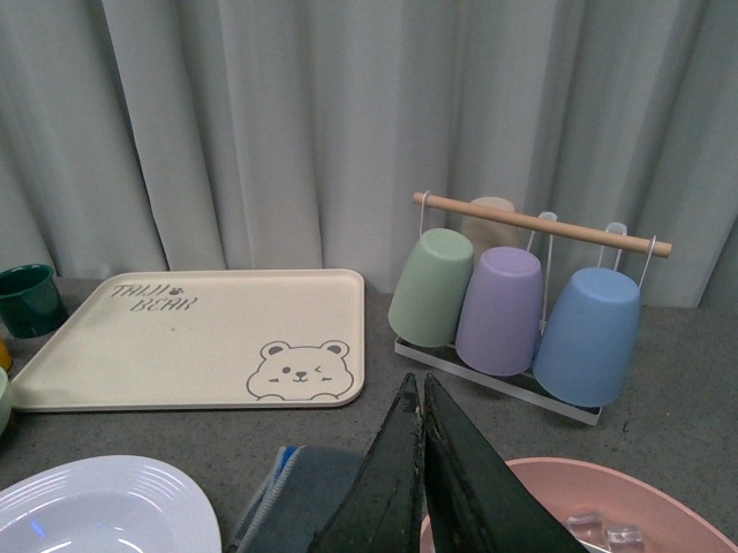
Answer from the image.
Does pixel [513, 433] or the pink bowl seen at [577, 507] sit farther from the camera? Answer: pixel [513, 433]
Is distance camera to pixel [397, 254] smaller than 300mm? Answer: Nope.
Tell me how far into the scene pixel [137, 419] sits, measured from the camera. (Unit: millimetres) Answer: 460
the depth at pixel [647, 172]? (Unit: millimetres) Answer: 579
